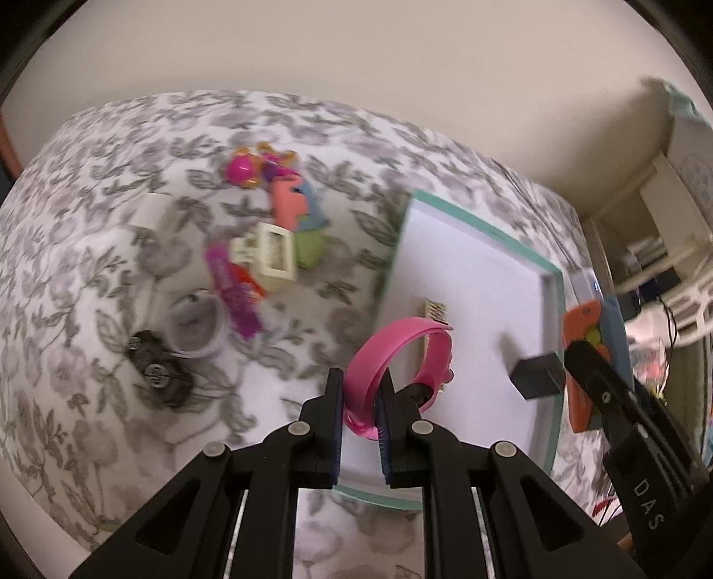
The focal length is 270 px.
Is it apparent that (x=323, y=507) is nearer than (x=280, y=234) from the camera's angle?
Yes

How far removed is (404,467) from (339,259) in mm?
214

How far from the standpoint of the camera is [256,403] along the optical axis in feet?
0.65

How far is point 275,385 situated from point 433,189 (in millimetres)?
295

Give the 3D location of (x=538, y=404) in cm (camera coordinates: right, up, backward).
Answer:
(21.1, -11.2, -24.9)

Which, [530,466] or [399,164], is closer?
[530,466]

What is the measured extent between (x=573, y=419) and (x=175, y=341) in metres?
0.29

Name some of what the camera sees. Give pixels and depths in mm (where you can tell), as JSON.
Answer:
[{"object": "teal-rimmed tray", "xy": [551, 339], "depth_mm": 277}, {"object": "floral cloth", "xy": [89, 223]}, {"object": "pink bangle", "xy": [397, 370]}]

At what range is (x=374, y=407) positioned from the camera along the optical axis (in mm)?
107

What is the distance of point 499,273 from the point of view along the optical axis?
295 mm

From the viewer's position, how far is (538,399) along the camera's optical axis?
0.25 metres

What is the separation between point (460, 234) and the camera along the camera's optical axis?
0.30 metres

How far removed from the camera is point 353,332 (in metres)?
0.24

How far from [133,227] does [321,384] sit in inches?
9.56

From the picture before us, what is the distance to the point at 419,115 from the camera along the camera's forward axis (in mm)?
373

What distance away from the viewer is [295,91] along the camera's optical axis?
13.94 inches

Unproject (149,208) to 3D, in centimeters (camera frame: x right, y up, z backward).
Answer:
(-20.8, 9.9, -20.6)

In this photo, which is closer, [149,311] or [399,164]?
[149,311]
